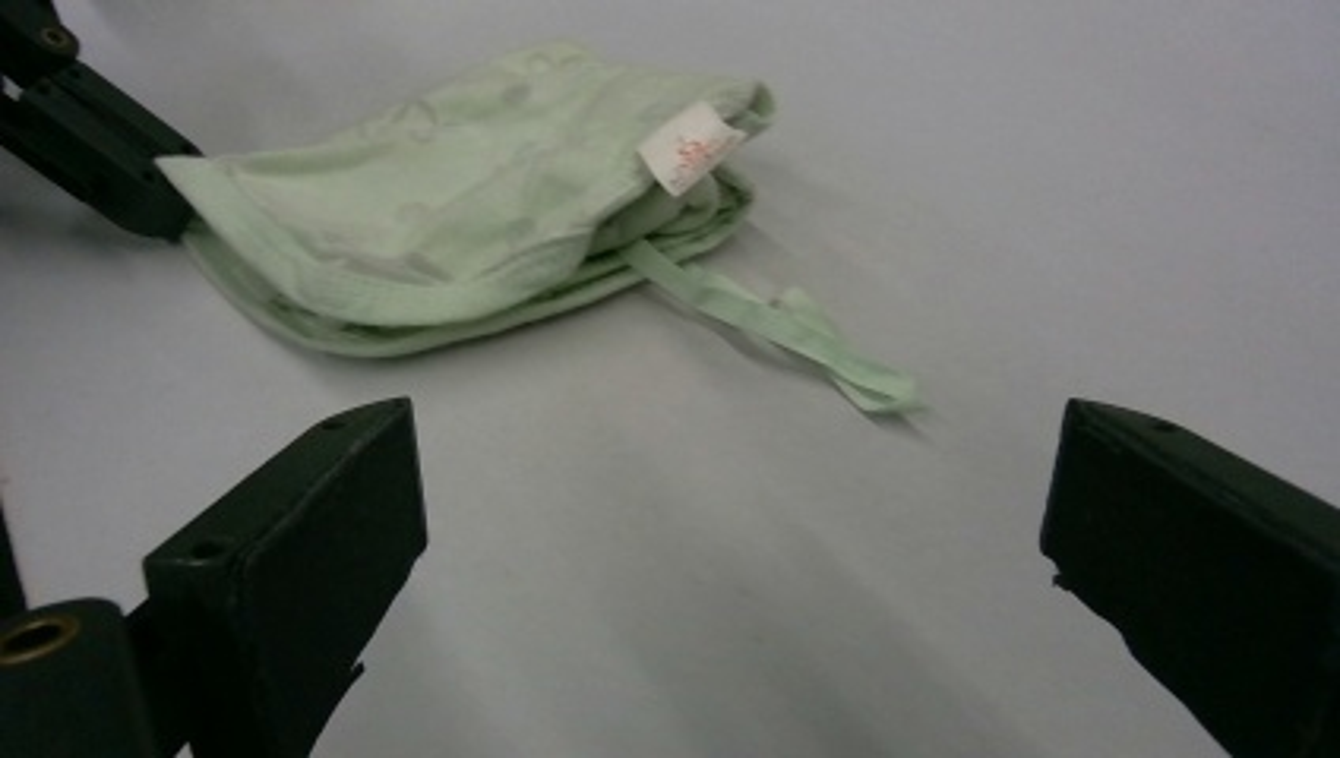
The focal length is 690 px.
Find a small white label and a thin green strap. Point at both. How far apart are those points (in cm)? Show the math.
Small white label: pixel (696, 140), depth: about 15.6 cm
Thin green strap: pixel (794, 323), depth: about 17.4 cm
Offset in the image plane: about 4.8 cm
Depth offset = 17.4 - 15.6 = 1.8 cm
Straight-line distance = sqrt(offset in the image plane^2 + depth offset^2) = sqrt(4.8^2 + 1.8^2) = 5.1 cm
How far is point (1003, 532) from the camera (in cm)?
14.3
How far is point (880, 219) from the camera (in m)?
0.201
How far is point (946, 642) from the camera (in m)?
0.130
